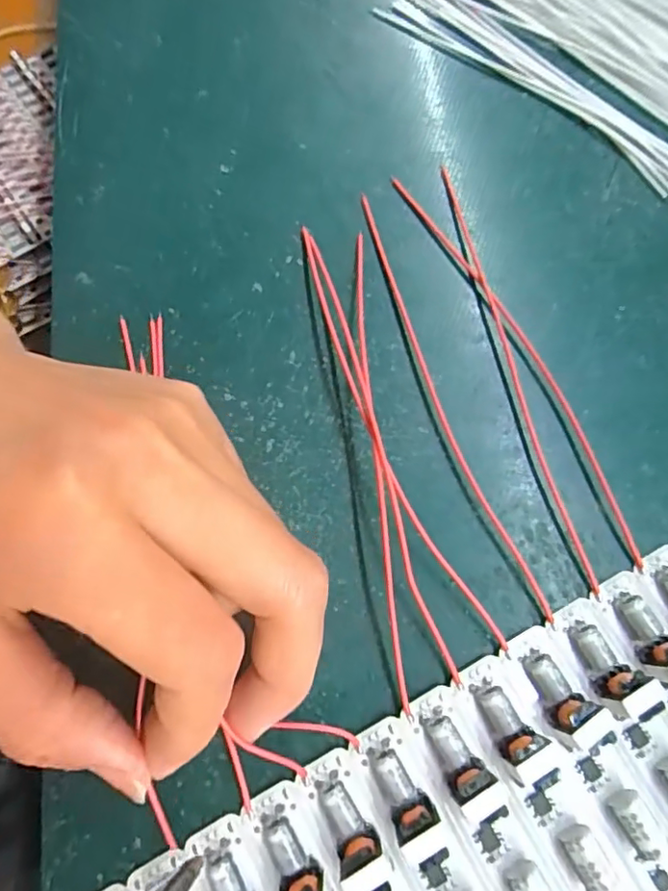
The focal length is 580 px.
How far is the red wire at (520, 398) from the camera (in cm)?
17.1
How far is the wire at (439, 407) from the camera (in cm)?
17.0
